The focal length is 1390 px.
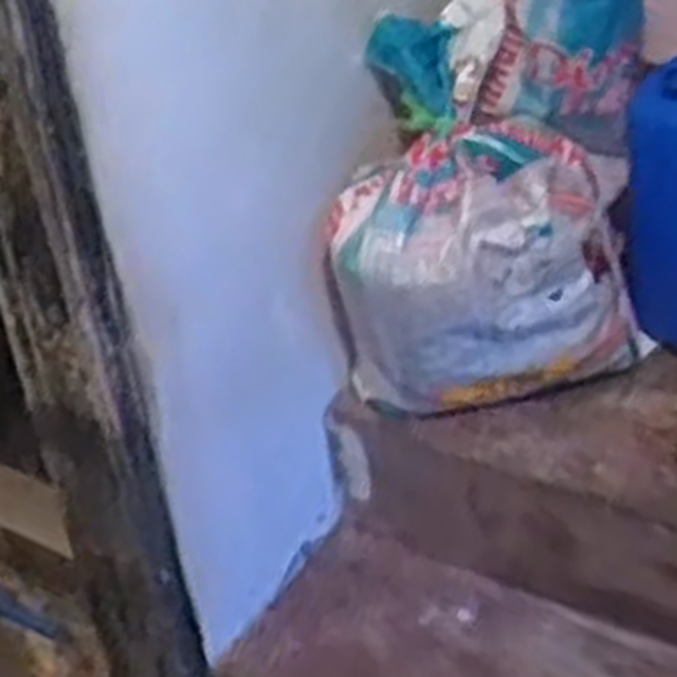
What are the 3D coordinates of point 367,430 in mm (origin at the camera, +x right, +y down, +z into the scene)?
(41, 125, 1921)

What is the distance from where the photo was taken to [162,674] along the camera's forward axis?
1.816 meters

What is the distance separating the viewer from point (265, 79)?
6.025 ft

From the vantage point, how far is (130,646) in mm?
1827

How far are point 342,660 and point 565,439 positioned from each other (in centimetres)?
41.3

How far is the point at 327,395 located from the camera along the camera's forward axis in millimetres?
1946

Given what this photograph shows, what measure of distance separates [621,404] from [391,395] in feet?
1.006

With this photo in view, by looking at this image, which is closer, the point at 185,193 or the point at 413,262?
the point at 413,262

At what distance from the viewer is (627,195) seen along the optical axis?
1.846 m

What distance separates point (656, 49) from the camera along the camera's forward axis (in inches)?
85.26

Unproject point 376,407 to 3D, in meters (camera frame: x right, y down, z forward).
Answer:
(0.053, 0.093, 1.905)

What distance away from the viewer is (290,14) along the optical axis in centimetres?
180.8

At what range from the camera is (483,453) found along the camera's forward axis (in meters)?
1.774

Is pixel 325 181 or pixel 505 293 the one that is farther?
pixel 325 181

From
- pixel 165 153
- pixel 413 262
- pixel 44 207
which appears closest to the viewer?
pixel 44 207

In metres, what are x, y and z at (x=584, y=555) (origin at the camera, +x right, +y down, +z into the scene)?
(0.308, 0.270, 1.727)

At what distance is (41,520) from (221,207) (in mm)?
686

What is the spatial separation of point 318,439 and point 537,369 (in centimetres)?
33.8

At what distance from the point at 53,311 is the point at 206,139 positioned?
415mm

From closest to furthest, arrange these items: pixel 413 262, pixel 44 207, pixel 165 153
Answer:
pixel 44 207
pixel 413 262
pixel 165 153

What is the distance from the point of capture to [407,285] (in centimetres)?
166.9

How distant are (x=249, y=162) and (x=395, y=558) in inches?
22.28

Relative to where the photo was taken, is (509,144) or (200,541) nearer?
(509,144)
